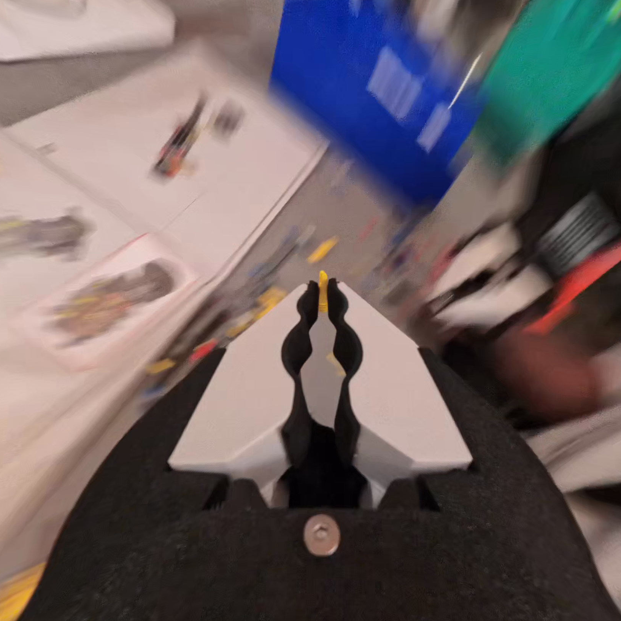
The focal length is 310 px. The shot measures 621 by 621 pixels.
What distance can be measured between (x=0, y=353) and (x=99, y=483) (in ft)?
0.612

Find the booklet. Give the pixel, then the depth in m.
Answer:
(119,194), 0.268 m

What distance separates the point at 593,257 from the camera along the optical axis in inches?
9.78

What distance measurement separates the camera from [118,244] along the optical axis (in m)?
0.238

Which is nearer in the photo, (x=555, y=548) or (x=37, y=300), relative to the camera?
(x=555, y=548)

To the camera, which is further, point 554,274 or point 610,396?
point 610,396

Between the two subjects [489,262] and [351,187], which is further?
[351,187]

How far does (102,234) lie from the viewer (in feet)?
0.773

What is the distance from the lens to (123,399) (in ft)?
0.683

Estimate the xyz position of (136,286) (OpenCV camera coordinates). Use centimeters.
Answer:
(-12.7, -1.7, 23.5)

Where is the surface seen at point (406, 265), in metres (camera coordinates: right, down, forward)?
(0.135, -0.061, 0.418)

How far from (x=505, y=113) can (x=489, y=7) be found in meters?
1.249

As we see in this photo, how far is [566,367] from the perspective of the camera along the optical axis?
1.324 ft

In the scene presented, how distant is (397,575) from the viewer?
4.3cm

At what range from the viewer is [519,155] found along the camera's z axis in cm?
89.7

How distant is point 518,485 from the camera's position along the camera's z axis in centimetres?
5.7

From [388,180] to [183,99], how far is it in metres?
0.271

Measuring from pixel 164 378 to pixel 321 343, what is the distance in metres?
0.140

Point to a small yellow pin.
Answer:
(322, 293)

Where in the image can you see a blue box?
(376, 75)
